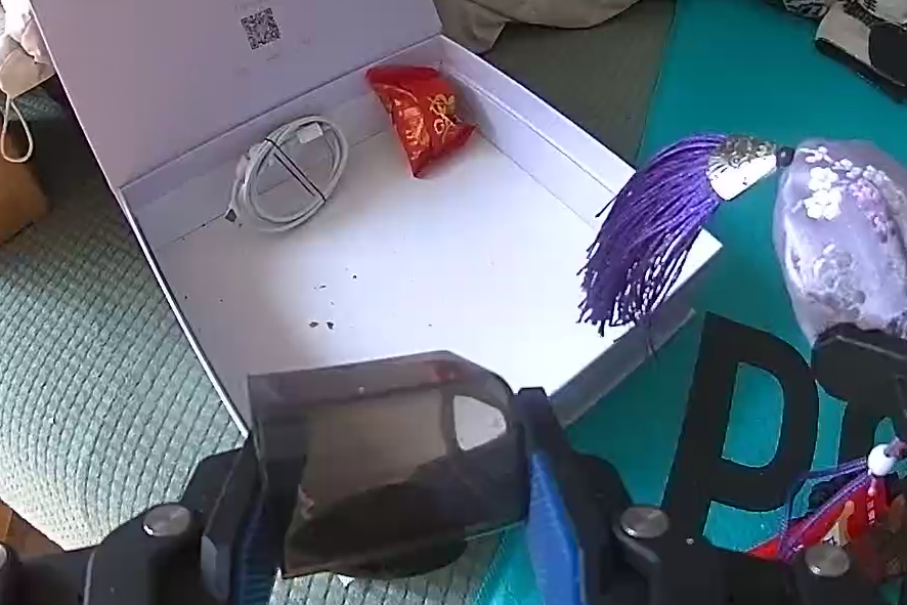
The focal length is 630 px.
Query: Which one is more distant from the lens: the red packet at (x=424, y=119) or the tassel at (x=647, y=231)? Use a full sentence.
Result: In terms of distance to the camera, between the red packet at (x=424, y=119) and the tassel at (x=647, y=231) the larger belongs to the red packet.
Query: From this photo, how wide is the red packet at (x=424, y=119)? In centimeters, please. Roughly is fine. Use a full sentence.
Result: The width across the red packet at (x=424, y=119) works out to 5 centimeters.
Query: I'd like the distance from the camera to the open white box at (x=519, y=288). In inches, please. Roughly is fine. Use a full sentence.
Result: The camera sees the open white box at (x=519, y=288) at a depth of 16 inches.
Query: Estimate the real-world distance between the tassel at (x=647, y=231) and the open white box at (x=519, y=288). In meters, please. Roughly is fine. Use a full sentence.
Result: The distance of the tassel at (x=647, y=231) from the open white box at (x=519, y=288) is about 0.23 meters.
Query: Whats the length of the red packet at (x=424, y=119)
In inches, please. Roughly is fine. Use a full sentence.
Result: Physically, the red packet at (x=424, y=119) is about 3 inches in length.
